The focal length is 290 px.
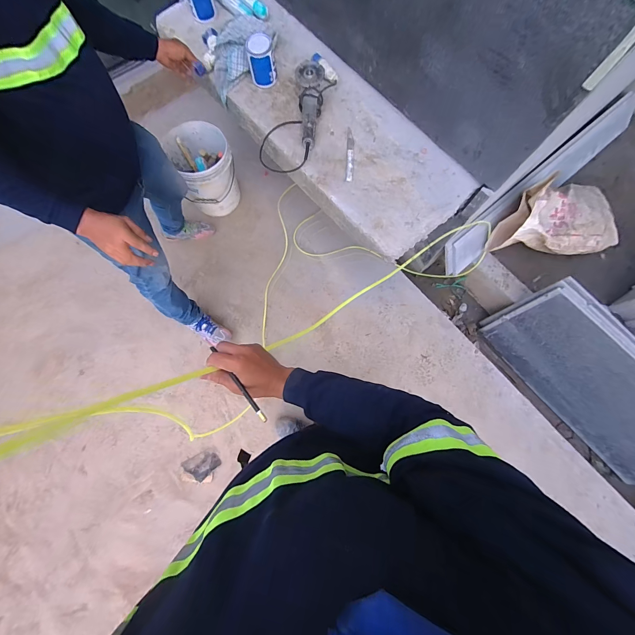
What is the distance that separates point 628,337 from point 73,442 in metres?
2.496

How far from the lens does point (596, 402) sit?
4.554 ft

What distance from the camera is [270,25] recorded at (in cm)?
120.9

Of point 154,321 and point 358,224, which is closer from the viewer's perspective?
point 358,224

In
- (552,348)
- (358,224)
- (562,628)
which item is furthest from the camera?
(552,348)

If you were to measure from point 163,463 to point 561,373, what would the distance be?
1980 millimetres

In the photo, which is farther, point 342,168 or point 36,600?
point 36,600

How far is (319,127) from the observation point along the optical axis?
1.123m

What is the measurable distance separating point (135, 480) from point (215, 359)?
1.292m

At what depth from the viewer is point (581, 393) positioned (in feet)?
4.645

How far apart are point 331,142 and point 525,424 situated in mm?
1578

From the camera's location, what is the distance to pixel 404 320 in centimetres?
152.9

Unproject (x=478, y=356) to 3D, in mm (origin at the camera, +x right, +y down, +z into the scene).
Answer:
(821, 201, 1474)

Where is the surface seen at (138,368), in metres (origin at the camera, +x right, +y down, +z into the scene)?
(-0.865, 0.245, 1.395)

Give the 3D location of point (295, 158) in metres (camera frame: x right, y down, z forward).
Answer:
(-0.083, -0.605, 1.097)

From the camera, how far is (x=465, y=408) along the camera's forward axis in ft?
4.598

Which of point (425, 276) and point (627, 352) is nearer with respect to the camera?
point (627, 352)

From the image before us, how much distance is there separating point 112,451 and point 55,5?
1.521m

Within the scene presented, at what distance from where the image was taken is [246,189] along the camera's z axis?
1735 mm

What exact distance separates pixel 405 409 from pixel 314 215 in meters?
1.406

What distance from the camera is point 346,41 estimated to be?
1151 millimetres

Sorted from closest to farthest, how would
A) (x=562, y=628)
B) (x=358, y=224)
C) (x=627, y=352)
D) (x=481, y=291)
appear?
(x=562, y=628)
(x=358, y=224)
(x=627, y=352)
(x=481, y=291)

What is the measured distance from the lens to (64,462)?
1.328 m
